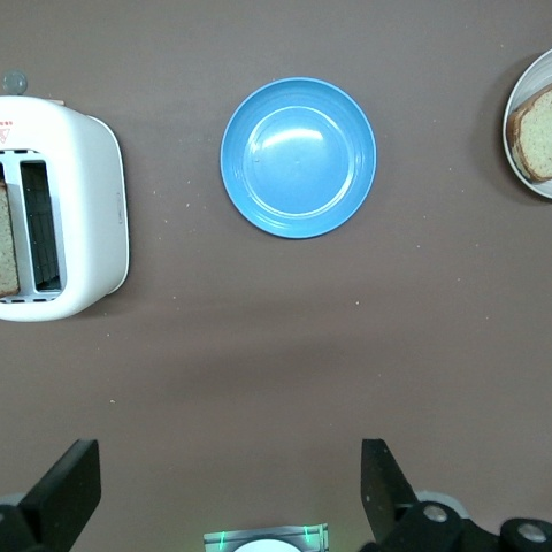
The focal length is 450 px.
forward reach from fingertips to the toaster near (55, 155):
275 millimeters
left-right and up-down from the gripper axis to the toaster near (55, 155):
left by 187 millimeters, up by 159 millimeters
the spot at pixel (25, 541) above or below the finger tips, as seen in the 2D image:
below
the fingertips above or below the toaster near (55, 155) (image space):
below
